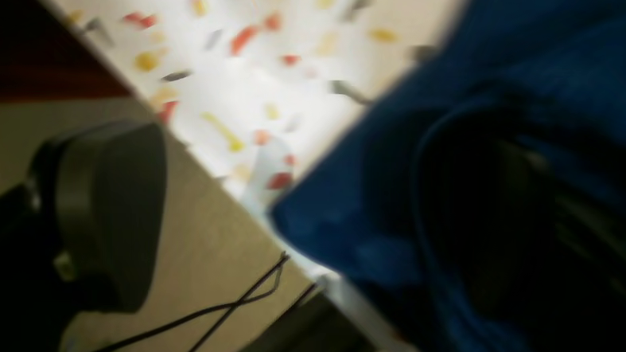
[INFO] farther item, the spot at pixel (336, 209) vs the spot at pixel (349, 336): the spot at pixel (349, 336)
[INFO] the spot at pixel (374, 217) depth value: 14.5 centimeters
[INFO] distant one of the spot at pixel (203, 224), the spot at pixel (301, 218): the spot at pixel (203, 224)
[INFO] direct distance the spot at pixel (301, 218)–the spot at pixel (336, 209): 1.4 centimeters
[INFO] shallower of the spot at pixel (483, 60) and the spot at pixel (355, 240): the spot at pixel (483, 60)
